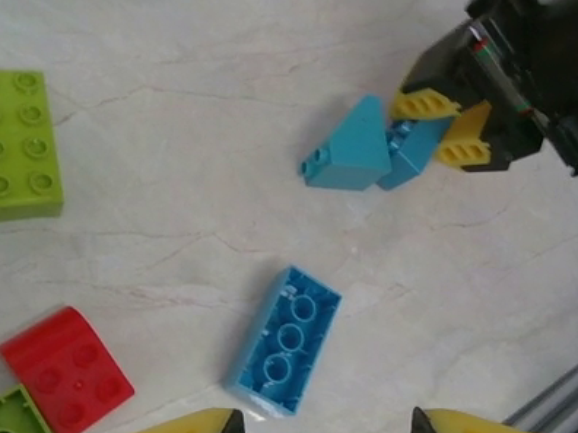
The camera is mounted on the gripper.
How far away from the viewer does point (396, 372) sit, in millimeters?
309 millimeters
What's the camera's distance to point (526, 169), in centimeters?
41.7 centimeters
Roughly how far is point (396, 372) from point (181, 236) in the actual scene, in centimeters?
13.6 centimeters
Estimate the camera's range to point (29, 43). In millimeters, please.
287 millimeters
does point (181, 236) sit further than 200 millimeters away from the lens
yep
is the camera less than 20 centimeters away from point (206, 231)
nope
